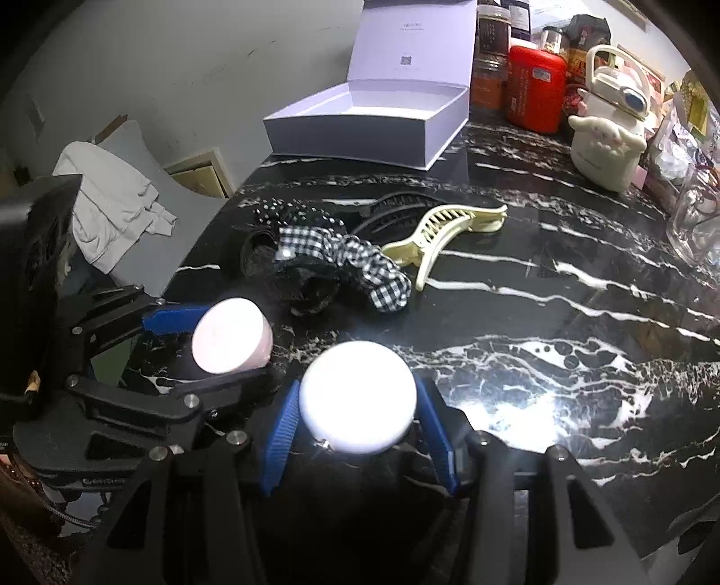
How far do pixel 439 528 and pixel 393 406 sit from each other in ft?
0.233

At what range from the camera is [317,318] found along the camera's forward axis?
17.0 centimetres

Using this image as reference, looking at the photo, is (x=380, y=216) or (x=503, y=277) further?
(x=380, y=216)

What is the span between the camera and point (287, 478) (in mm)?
118

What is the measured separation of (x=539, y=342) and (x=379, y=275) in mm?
104

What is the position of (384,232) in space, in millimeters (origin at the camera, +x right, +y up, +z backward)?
(20, 60, -205)

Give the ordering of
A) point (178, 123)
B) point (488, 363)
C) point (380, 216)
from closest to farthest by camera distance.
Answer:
1. point (488, 363)
2. point (380, 216)
3. point (178, 123)

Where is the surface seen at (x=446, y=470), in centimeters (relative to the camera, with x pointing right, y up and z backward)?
(2.6, -4.8, -7.0)

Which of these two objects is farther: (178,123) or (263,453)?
(178,123)

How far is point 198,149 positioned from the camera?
715 mm

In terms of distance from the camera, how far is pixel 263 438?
78 millimetres

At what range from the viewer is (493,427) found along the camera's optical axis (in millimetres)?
118

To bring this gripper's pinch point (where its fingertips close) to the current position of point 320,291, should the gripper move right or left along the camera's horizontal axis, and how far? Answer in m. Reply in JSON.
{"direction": "left", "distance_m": 0.023}

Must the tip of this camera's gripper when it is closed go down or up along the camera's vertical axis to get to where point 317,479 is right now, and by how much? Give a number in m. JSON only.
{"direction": "down", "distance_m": 0.046}

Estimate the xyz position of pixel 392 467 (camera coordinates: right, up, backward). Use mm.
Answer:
(17, -75, -116)

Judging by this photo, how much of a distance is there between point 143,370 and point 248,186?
23.6cm

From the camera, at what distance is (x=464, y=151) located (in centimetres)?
27.5

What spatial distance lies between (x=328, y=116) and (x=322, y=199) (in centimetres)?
11.0

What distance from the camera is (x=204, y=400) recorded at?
10.3 centimetres

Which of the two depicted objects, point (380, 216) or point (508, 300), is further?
point (380, 216)

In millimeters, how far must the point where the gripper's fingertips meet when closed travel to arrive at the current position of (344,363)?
31

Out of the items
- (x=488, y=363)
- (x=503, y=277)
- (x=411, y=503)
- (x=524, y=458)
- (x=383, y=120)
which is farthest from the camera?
(x=383, y=120)

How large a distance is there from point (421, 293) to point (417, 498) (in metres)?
0.118

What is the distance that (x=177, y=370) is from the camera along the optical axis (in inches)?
6.39

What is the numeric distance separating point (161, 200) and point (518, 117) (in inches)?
37.67

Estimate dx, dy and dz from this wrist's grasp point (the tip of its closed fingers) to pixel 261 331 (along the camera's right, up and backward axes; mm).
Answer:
(-52, 25, -11)

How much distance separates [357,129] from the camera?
9.79 inches
